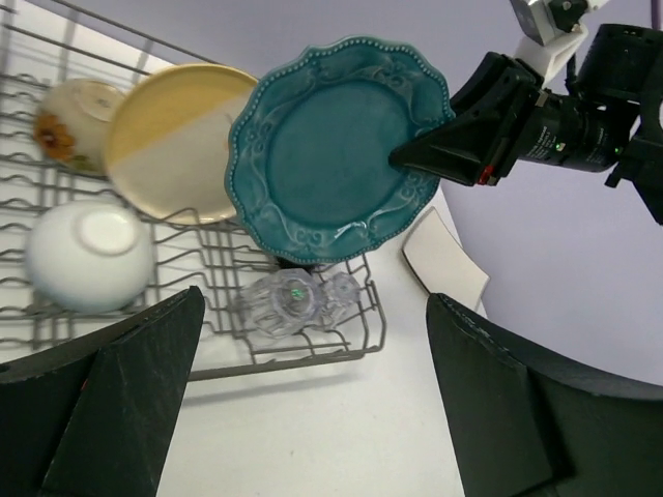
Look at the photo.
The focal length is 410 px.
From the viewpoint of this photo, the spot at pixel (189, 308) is 13.6 centimeters away.
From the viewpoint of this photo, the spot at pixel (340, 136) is 35.3 centimeters away.
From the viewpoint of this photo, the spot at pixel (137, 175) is 45.2 centimeters away.
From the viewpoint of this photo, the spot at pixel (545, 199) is 88.0 centimeters away.
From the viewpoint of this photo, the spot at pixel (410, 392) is 63.7 centimeters away.
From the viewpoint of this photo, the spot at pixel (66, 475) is 7.6 centimeters away.
